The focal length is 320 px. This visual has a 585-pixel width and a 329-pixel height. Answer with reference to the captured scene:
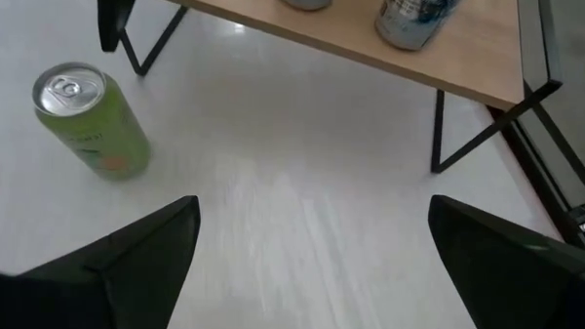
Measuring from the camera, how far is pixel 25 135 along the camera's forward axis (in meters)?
0.354

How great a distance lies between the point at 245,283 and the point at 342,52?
0.789ft

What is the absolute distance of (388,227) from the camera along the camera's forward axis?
36.5 cm

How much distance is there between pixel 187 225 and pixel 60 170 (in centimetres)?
33.4

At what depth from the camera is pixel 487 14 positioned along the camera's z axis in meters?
0.323

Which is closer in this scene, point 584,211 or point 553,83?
point 553,83

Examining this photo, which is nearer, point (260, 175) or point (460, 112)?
point (260, 175)

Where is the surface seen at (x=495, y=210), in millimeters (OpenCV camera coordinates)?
(253, 57, 396)

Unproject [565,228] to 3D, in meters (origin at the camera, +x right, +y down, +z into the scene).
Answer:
(0.337, 0.080, 0.394)

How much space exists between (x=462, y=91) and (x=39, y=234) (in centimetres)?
42.6

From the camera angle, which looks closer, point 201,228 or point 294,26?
point 294,26

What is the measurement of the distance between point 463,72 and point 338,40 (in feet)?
0.377

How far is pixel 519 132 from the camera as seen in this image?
0.444m

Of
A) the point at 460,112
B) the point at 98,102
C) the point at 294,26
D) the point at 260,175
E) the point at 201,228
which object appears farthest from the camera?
the point at 460,112

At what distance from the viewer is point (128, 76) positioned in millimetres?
406

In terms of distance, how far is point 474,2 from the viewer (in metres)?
0.329

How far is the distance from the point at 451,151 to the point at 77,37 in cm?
52.9

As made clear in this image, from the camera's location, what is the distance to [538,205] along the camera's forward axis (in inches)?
16.05

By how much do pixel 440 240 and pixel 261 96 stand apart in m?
0.349

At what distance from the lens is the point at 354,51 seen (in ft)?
0.901

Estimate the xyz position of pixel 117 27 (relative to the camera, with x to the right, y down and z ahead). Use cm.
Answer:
(-10.4, -8.1, 18.5)

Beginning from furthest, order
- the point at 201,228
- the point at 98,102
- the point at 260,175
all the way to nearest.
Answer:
1. the point at 260,175
2. the point at 201,228
3. the point at 98,102

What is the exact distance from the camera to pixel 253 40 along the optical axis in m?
0.462
